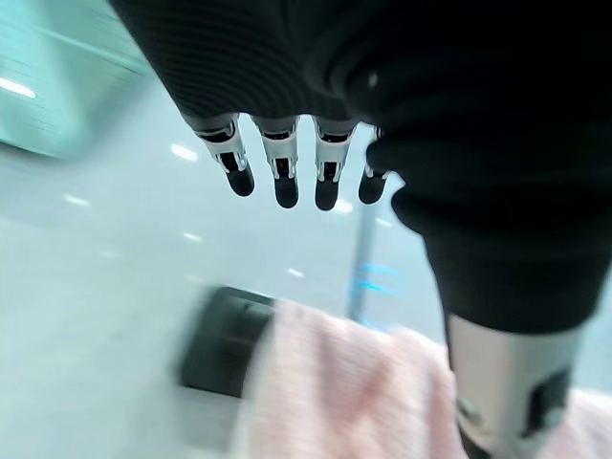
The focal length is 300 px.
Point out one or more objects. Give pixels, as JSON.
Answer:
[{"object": "towel", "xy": [344, 393]}]

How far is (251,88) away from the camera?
3.32 inches

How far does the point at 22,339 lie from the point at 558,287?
0.827 feet

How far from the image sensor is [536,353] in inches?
2.85

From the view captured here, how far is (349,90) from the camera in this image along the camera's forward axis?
6.4 cm

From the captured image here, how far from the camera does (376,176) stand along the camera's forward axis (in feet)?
0.52

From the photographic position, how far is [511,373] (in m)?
0.08

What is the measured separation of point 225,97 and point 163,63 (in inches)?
0.67

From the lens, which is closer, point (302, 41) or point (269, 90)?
point (302, 41)

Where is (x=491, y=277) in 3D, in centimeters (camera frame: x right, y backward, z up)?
(3.8, -6.4, -0.7)

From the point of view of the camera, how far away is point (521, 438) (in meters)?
0.08

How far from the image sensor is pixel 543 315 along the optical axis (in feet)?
0.21

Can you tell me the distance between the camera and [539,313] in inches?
2.57

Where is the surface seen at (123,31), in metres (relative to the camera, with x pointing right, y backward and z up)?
(-0.187, -0.296, 0.214)

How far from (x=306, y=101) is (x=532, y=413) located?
0.11 m

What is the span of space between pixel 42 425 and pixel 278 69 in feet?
0.71

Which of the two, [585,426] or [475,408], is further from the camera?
[585,426]

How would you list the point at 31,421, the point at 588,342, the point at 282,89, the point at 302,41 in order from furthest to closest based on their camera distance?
1. the point at 588,342
2. the point at 31,421
3. the point at 282,89
4. the point at 302,41
